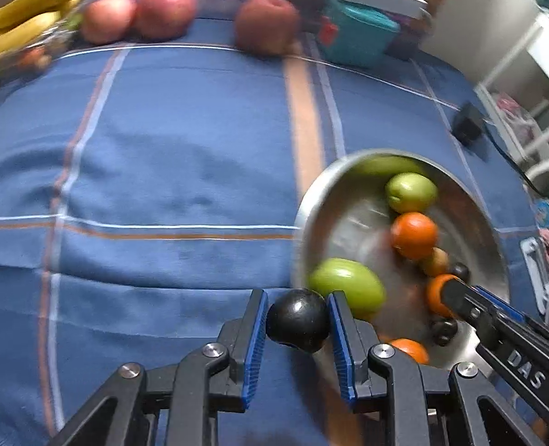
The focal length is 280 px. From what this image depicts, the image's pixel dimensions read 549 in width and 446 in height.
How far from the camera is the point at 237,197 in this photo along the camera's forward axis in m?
0.211

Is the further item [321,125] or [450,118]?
[450,118]

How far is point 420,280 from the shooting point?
22.3cm

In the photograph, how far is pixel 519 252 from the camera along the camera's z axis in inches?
10.97

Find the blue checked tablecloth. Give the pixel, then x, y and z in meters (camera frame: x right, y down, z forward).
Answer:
[152, 154], at (-0.100, -0.056, 0.209)

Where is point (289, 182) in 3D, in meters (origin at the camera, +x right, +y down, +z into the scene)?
(0.012, -0.033, 0.224)

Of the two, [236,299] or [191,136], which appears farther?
[191,136]

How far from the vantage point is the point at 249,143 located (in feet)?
0.754

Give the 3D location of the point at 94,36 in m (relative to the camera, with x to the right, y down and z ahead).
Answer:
(-0.226, -0.226, 0.233)

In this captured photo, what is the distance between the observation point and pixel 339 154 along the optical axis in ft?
0.816

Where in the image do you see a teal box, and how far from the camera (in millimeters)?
[356, 33], 275 millimeters

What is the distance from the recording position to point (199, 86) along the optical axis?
0.810 feet

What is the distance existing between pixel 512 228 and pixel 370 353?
376 mm

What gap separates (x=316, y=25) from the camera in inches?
13.24

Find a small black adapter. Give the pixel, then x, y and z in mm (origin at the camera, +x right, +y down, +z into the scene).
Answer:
[467,124], at (265, -139, 303)

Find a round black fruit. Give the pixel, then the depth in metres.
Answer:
[298,326], 0.104 metres

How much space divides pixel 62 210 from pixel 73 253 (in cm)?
3.8

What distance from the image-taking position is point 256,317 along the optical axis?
99 mm

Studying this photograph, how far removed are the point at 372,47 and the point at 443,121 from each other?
15.1cm

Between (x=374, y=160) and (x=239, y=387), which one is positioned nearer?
(x=239, y=387)

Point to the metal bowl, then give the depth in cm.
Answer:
(313, 199), 19.1 cm

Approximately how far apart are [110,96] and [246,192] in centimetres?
17.5
